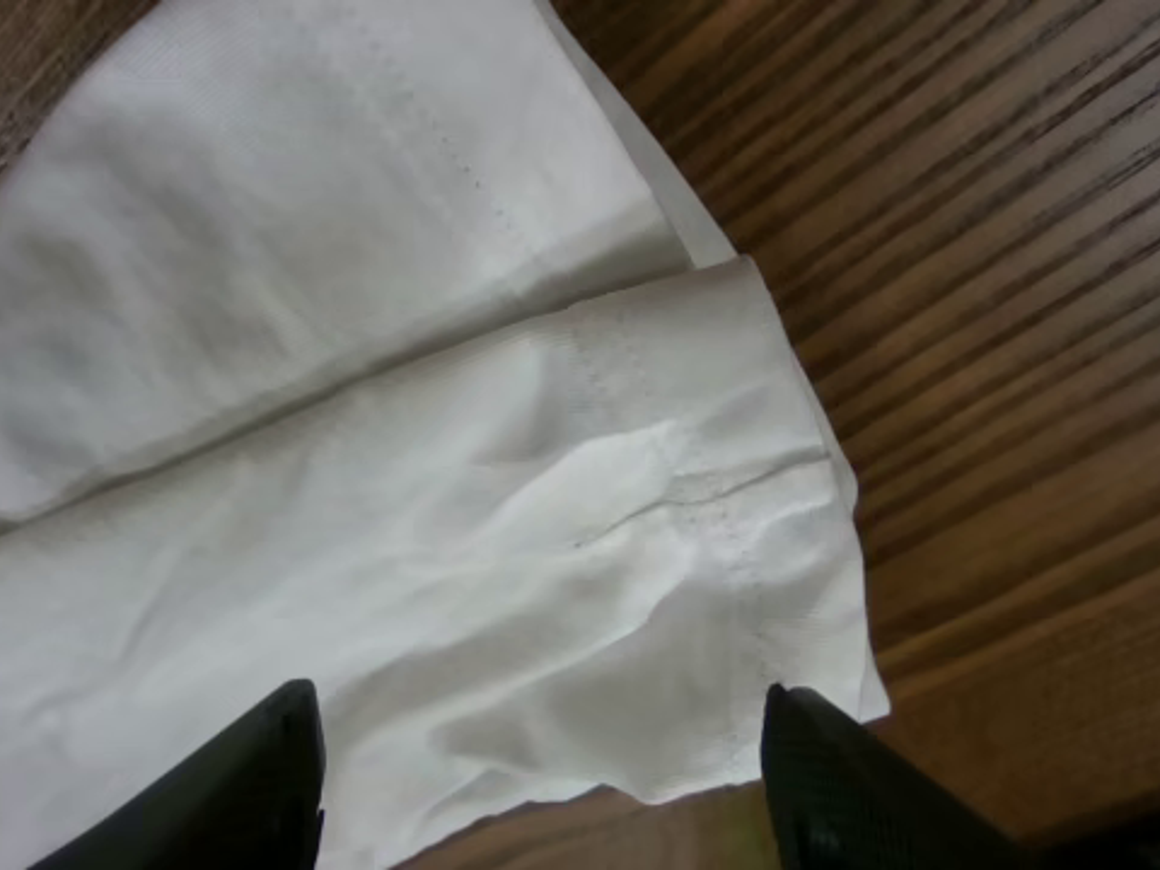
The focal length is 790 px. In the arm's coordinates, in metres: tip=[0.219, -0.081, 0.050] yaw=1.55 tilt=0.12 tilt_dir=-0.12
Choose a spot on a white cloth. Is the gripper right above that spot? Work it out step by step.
White cloth: pixel (523, 540)
Where the gripper would land: (565, 473)
Offset right in the picture ≈ -0.008 m
Offset up in the picture ≈ -0.017 m
Picture right, in the arm's axes = (cos(yaw), sin(yaw)) = (cos(1.55), sin(1.55)) = (0.021, 1.000)
Picture up, in the arm's axes = (-sin(yaw), cos(yaw)) = (-1.000, 0.021)
Move = offset right · picture right + offset up · picture up = -0.008 · (0.021, 1.000) + (-0.017) · (-1.000, 0.021) = (0.017, -0.008) m
New position = tip + move = (0.219, -0.081) + (0.017, -0.008) = (0.236, -0.089) m
Length of the move = √(0.017² + (-0.008)²) = 0.019 m
Lined up (within 0.02 m)? 0.019 < 0.02, so yes
